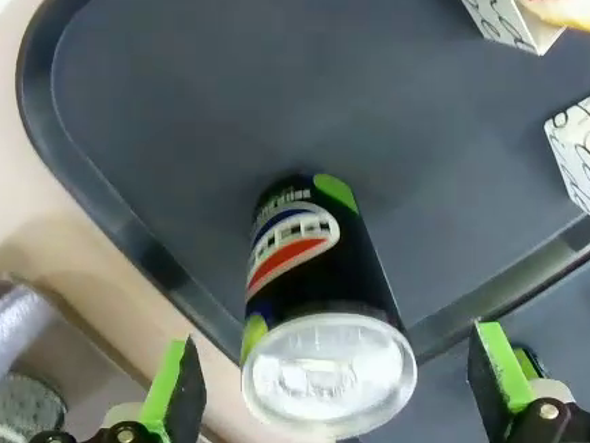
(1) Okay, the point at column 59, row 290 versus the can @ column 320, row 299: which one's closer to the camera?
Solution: the can @ column 320, row 299
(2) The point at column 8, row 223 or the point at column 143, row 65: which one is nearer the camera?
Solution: the point at column 143, row 65
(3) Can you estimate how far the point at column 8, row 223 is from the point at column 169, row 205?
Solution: 0.096 m
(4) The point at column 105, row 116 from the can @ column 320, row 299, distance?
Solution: 0.143 m
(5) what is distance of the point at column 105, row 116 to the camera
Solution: 0.214 m
